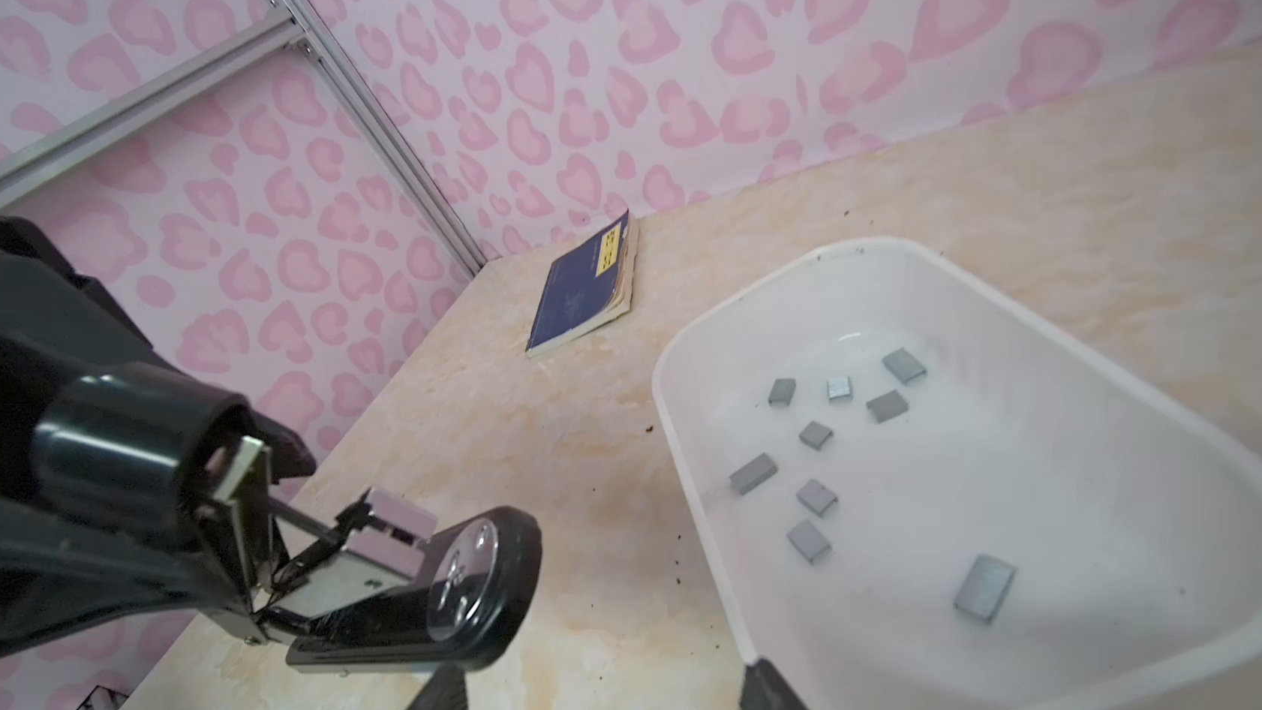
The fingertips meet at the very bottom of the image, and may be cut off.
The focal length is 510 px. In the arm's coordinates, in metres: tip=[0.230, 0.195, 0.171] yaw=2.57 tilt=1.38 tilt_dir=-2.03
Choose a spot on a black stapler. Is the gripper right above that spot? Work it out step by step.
Black stapler: pixel (476, 579)
Spot straight below the gripper: below the picture
Offset right in the picture ≈ -0.025 m
Offset up in the picture ≈ 0.023 m
Picture right, in the arm's axes = (cos(yaw), sin(yaw)) = (cos(2.57), sin(2.57)) = (-0.841, 0.541)
Picture up, in the arm's axes = (-sin(yaw), cos(yaw)) = (-0.541, -0.841)
Move = offset right × picture right + offset up × picture up = -0.025 × (-0.841, 0.541) + 0.023 × (-0.541, -0.841) = (0.009, -0.033) m
New position = tip + move = (0.230, 0.195) + (0.009, -0.033) = (0.239, 0.162) m
Length of the move = √(0.009² + (-0.033)²) = 0.034 m
Lined up (within 0.02 m)? 0.034 ≥ 0.02, so no
